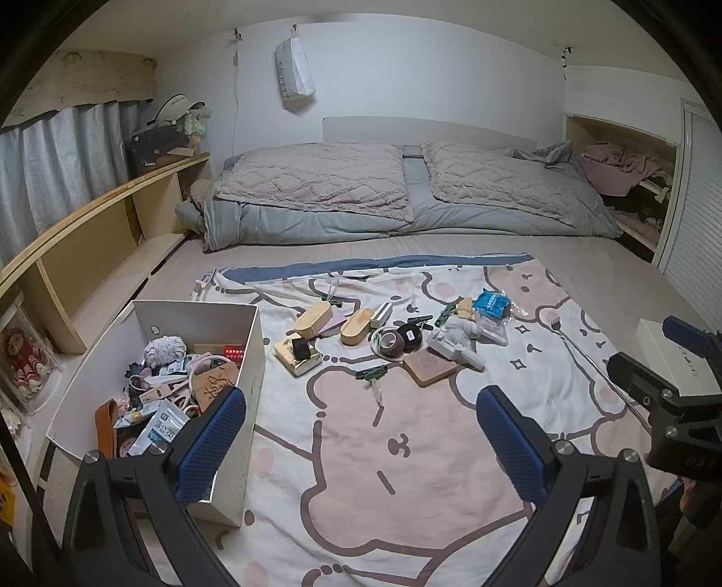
- Answer this for the image: the pink case located at (429, 368) closer to the camera than the spot at pixel (435, 149)? (yes/no)
= yes
- Would you say the spot at pixel (138, 207) is behind the spot at pixel (351, 328), depth-wise, from the camera's view? (yes/no)
= yes
- What depth does the camera see the cartoon blanket located at (406, 429) at (cm)?
= 35.0
